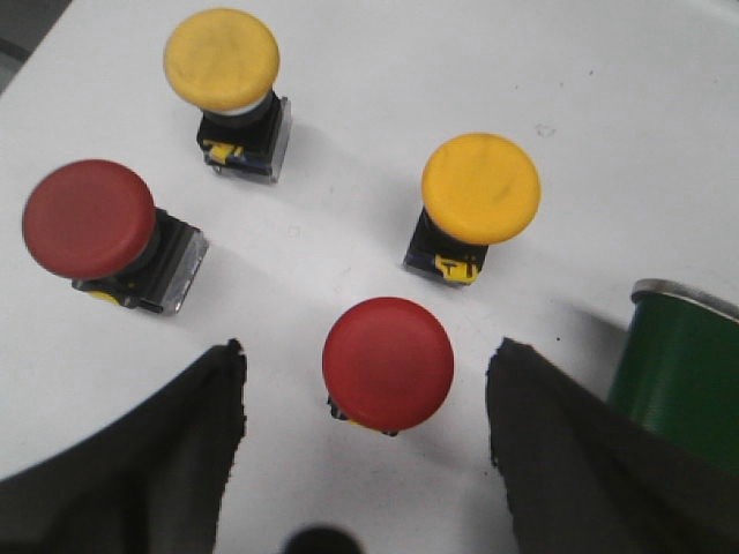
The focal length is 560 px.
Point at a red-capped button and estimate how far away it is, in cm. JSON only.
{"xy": [388, 357], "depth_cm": 16.3}
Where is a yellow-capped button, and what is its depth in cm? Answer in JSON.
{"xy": [480, 189], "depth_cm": 18.0}
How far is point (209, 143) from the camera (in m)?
0.22
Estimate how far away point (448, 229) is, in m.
0.18
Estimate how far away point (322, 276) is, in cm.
24.5
